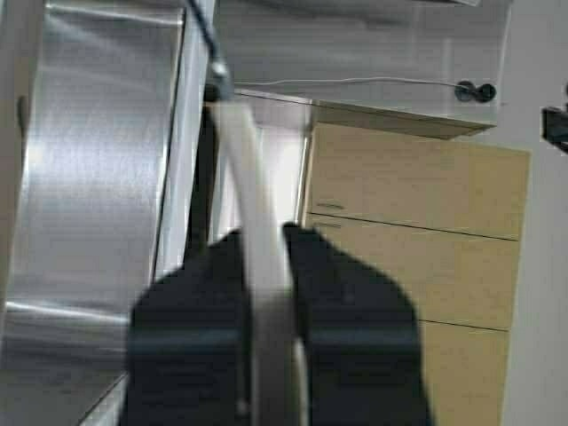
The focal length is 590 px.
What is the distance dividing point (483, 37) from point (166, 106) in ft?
4.72

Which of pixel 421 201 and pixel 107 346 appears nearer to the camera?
pixel 107 346

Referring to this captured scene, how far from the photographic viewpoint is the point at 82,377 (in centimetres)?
50.6

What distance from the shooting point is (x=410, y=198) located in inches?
74.42

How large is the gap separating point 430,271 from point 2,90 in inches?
68.24

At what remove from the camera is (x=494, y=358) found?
1865 mm

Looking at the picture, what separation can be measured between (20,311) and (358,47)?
1473 mm

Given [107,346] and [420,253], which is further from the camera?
[420,253]

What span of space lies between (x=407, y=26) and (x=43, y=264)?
1499 millimetres

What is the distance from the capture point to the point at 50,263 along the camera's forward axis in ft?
2.02

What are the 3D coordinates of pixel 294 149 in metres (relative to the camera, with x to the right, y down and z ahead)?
(0.030, -0.282, 2.051)

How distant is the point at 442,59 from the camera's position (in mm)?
1792

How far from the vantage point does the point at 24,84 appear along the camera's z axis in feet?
0.85

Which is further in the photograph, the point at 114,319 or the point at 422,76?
the point at 422,76

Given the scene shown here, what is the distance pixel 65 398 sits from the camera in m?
0.46

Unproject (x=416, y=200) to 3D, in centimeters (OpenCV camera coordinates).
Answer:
(42.0, -9.8, 189.0)

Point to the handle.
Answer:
(259, 265)

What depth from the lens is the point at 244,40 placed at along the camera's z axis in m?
1.85
